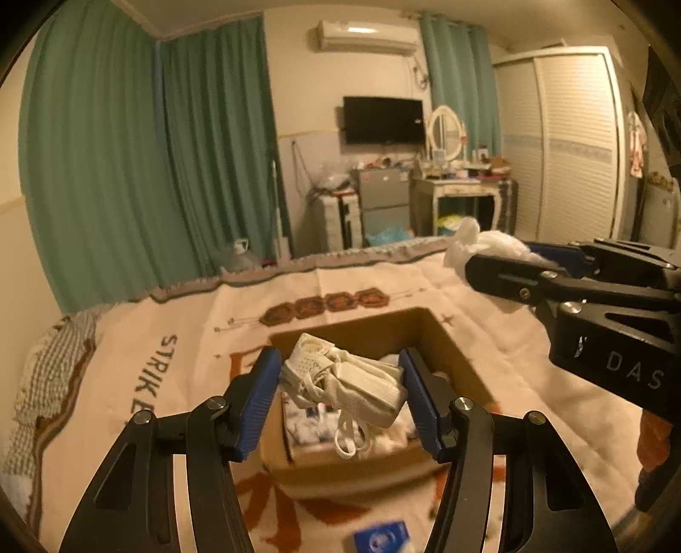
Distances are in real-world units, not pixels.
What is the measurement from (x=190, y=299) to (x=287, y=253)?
1624mm

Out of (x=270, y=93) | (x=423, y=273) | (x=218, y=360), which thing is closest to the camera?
(x=218, y=360)

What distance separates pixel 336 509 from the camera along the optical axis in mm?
207

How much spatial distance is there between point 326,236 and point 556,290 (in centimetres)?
183.2

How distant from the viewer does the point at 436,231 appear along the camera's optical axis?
1.992 m

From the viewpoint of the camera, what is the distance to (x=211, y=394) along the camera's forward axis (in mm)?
354

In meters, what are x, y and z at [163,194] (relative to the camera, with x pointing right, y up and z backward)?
(-1.290, 0.685, -1.552)

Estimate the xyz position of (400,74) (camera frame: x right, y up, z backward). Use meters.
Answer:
(0.551, 1.851, -1.687)

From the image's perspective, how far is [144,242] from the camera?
1248 mm

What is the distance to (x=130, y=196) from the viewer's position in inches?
43.43

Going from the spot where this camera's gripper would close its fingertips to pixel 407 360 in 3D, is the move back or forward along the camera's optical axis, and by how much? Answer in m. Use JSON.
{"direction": "back", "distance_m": 0.026}

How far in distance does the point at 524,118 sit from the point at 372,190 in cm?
178.0

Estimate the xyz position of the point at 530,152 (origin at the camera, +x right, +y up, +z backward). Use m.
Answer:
(1.808, 1.253, -1.718)

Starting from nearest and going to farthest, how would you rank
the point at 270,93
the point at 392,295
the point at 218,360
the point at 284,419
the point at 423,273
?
1. the point at 284,419
2. the point at 218,360
3. the point at 392,295
4. the point at 423,273
5. the point at 270,93

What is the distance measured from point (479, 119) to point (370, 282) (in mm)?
2478

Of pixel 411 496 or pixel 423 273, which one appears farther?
pixel 423 273

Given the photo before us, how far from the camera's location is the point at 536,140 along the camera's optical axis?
158.9cm

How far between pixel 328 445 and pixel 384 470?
0.074 meters

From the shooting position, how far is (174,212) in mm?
1727

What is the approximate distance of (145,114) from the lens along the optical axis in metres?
1.174

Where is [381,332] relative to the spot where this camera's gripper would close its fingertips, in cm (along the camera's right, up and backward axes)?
(5.9, -2.8, -21.6)

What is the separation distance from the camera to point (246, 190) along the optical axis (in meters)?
1.975

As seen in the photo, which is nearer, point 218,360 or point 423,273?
point 218,360

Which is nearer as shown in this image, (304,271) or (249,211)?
(304,271)

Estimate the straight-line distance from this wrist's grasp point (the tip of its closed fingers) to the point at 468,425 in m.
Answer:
0.079

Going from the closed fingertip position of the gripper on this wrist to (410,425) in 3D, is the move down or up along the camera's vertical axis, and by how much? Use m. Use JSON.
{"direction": "down", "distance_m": 0.118}

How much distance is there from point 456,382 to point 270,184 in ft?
6.889
